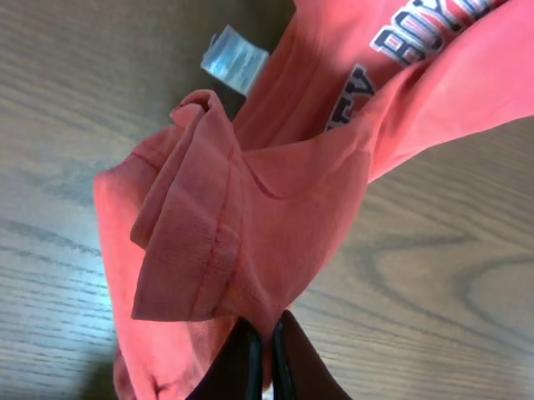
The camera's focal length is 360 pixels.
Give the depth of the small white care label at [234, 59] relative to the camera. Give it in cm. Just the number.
24
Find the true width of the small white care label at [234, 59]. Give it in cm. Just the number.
4
